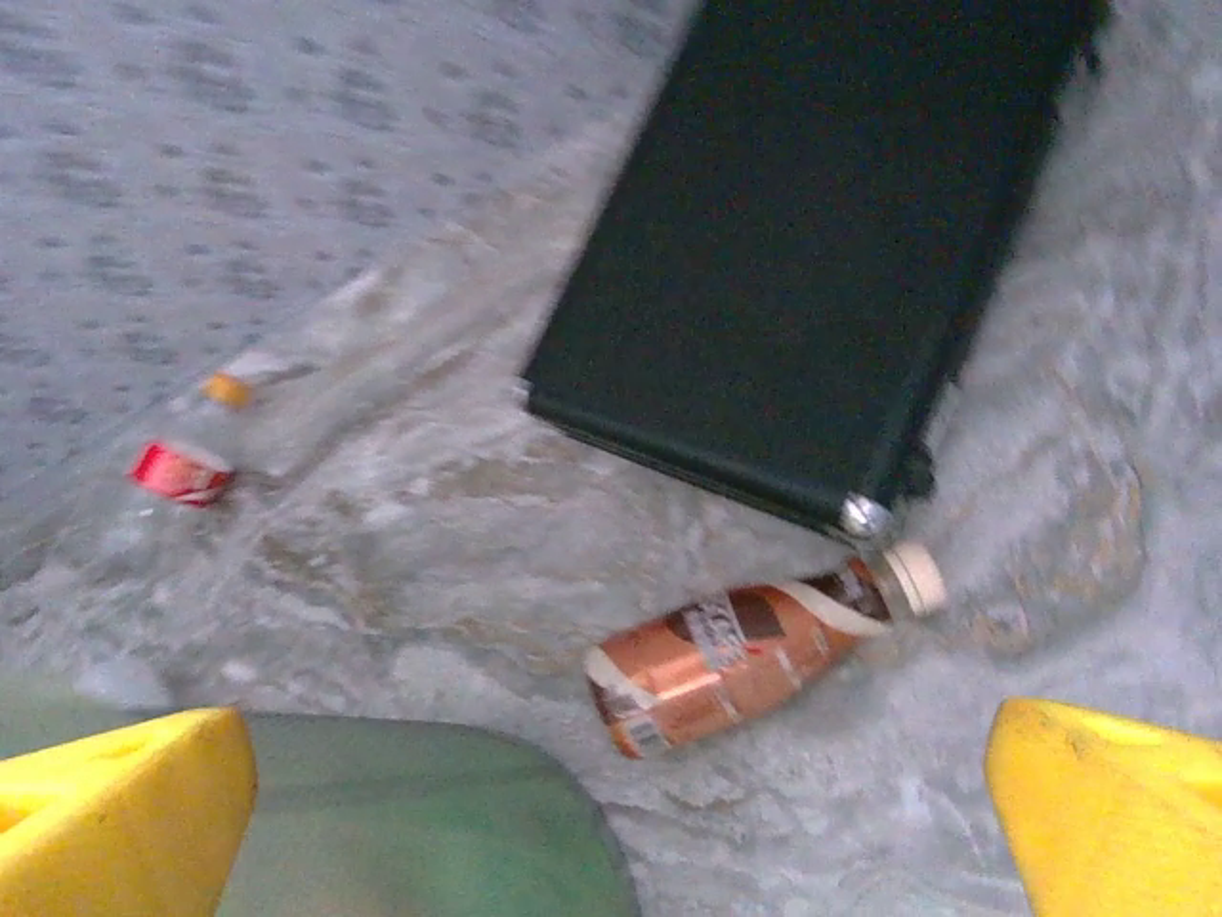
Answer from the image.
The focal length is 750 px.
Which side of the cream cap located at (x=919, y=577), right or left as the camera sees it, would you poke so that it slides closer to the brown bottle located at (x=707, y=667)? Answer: right
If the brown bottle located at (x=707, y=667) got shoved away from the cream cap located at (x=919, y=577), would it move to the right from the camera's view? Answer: no
